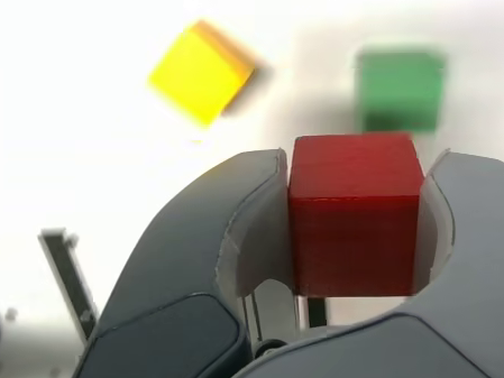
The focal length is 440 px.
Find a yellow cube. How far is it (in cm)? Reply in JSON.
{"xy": [204, 70], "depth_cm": 22.3}
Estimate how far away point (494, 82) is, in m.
0.260
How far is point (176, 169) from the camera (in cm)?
29.4
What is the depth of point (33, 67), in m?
0.265
